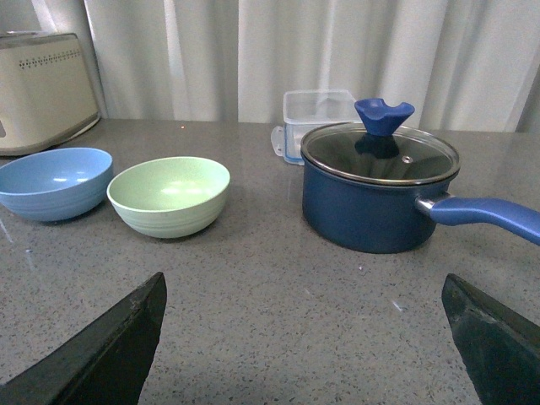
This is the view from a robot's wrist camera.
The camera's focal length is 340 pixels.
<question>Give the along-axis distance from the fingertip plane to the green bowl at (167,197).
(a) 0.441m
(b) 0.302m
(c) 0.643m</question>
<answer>b</answer>
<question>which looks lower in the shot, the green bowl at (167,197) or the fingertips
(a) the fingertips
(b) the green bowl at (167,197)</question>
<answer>a</answer>
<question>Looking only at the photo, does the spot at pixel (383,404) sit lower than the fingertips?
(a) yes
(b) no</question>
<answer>a</answer>
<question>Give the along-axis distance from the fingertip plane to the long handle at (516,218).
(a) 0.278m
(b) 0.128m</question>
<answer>b</answer>
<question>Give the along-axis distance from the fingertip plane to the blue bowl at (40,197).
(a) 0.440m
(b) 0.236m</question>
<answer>b</answer>
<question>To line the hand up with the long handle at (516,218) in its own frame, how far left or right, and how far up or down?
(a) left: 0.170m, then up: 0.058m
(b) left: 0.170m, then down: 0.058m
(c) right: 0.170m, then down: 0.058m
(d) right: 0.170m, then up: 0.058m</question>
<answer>c</answer>
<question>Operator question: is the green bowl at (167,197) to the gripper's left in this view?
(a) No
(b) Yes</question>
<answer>b</answer>
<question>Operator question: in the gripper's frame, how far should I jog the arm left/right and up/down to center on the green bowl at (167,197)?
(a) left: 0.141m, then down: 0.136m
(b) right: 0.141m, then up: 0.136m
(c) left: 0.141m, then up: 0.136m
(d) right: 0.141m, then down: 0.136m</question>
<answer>a</answer>
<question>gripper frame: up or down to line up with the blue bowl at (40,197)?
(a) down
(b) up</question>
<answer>a</answer>
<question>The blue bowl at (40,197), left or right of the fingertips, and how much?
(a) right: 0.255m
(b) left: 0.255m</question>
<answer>b</answer>
